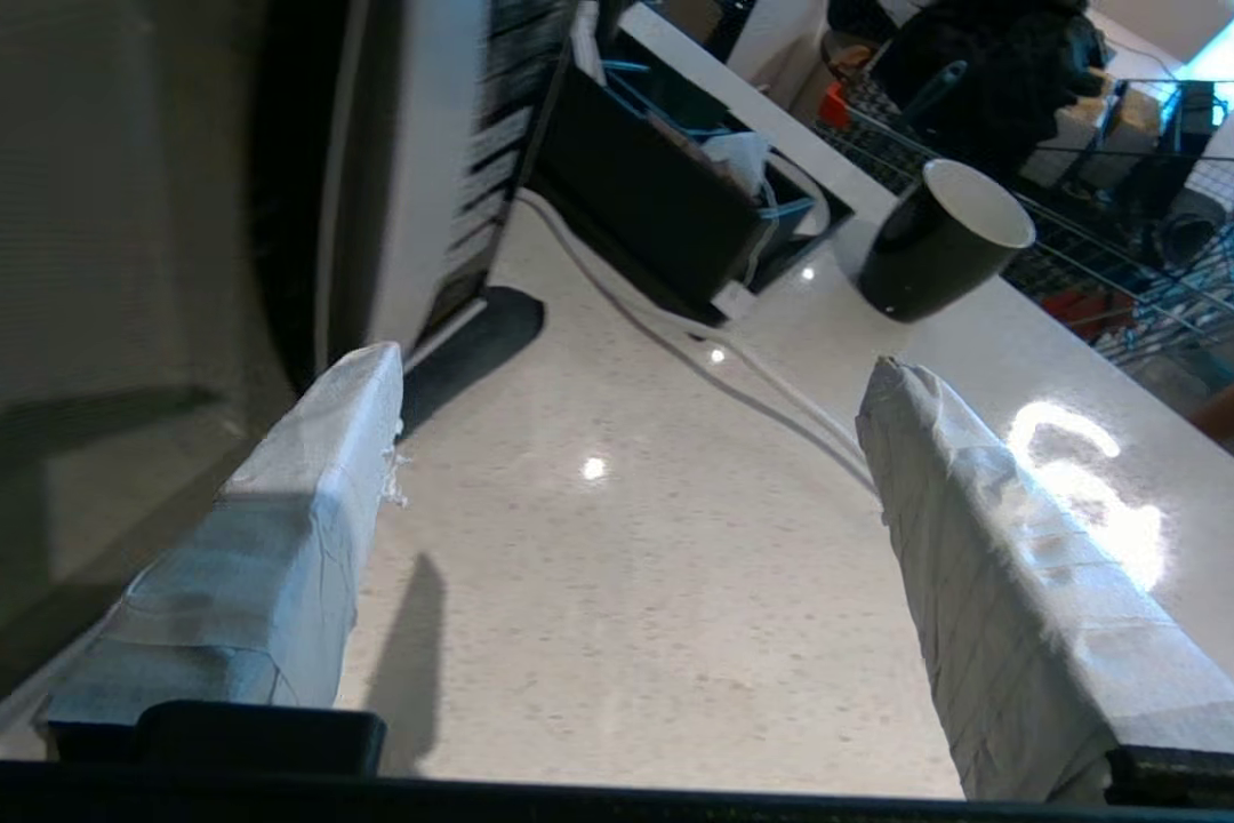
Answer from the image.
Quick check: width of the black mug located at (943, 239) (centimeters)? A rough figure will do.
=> Approx. 9cm
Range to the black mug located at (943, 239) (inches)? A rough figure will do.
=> Approx. 21in
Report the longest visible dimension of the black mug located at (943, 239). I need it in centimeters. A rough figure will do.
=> Approx. 13cm
